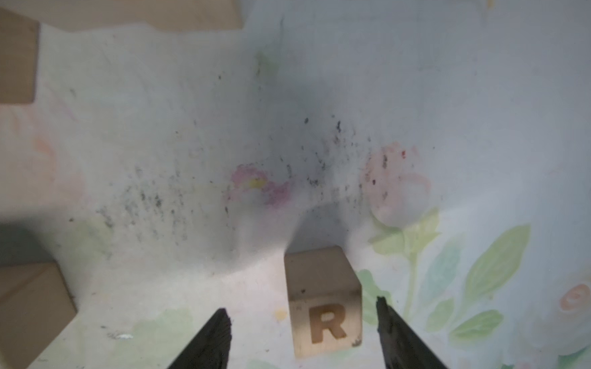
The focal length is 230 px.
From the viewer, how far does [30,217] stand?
0.307 feet

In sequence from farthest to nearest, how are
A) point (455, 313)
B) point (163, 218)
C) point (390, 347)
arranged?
point (455, 313) > point (163, 218) > point (390, 347)

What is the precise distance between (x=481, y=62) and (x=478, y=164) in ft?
0.15

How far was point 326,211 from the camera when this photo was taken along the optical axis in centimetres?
11.1

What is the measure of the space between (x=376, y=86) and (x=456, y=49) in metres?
0.04

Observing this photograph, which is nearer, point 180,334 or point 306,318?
point 306,318

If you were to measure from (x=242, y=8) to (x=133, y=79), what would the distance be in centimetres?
4.8

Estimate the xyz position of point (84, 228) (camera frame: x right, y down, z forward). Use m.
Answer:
(-0.091, 0.018, 0.098)

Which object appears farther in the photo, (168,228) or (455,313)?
(455,313)

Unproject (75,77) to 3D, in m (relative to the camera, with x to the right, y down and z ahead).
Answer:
(-0.079, -0.036, 0.082)

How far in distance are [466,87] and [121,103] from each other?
0.478ft

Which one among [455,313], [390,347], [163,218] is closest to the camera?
[390,347]

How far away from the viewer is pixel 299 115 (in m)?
0.10

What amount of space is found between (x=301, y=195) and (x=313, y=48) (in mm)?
58

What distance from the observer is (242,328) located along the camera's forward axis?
0.407ft

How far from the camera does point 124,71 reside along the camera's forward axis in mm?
83

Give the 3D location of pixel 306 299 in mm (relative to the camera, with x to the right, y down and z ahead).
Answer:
(4, 41, 85)

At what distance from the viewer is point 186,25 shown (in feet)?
0.25

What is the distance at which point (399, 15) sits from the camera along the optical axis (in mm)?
90

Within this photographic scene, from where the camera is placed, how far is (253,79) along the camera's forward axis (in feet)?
0.29

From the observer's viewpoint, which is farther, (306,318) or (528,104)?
(528,104)

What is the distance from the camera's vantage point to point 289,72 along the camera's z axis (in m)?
0.09

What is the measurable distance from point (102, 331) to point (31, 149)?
0.09 meters
